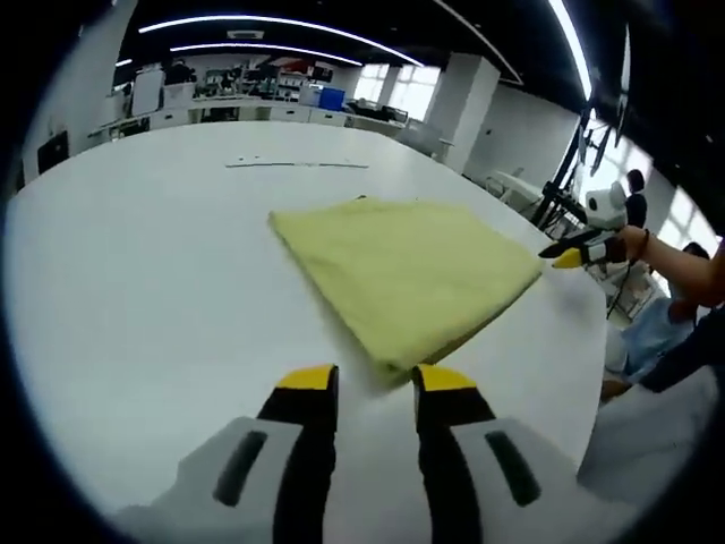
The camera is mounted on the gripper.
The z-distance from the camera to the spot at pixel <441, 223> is 0.333m.
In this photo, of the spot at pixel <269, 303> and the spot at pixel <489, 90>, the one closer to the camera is the spot at pixel <269, 303>.
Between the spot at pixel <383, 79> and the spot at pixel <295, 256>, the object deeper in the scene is the spot at pixel <383, 79>.
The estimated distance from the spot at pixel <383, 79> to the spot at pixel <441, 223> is 7.099m.
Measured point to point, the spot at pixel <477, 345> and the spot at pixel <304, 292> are 0.141m apart.
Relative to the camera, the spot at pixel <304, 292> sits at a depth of 0.168m.
